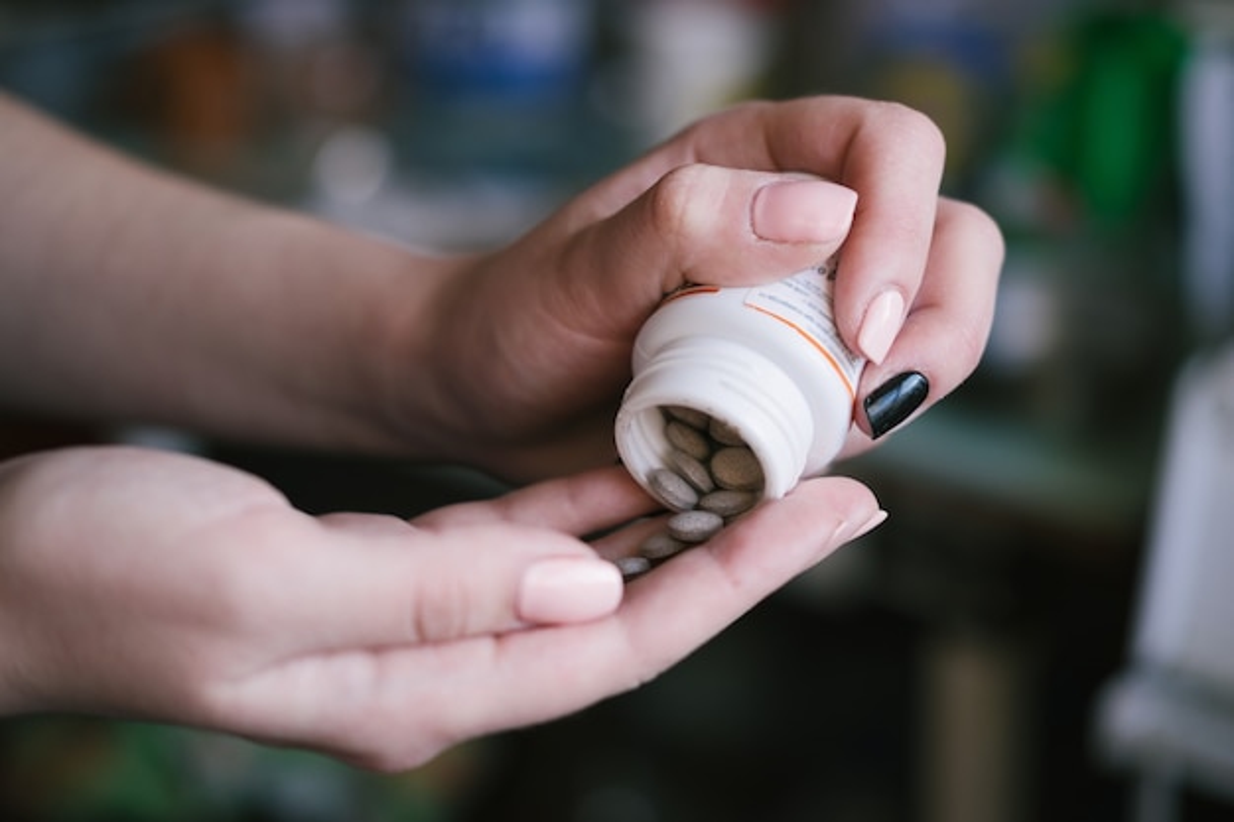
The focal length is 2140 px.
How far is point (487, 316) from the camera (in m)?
0.444
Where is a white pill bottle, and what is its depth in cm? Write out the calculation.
Position in the image: (746, 375)
Edge pixels: (625, 391), (864, 361)
Apparent span = √((864 - 625)² + (391 - 361)²) = 241 px
Physical span ≈ 4.3 cm
Distance from the camera = focal length · physical span / apparent span = 2140 · 4.3 / 241 = 38.2 cm
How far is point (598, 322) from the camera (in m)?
0.422
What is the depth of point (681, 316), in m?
0.393
